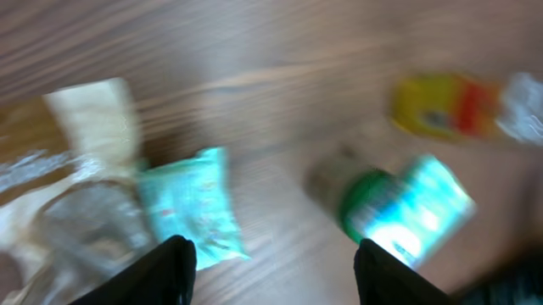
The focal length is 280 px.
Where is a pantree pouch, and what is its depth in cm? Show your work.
Location: (183, 193)
Edges: (151, 223), (228, 202)
Size in pixels = √((228 - 151)² + (223 - 202)²) = 80 px
Physical size ≈ 6.7 cm
Distance = focal length × physical size / size in pixels = 280 × 6.7 / 80 = 23.4 cm
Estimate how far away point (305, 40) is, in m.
0.257
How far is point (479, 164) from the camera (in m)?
0.353
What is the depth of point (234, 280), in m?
0.292
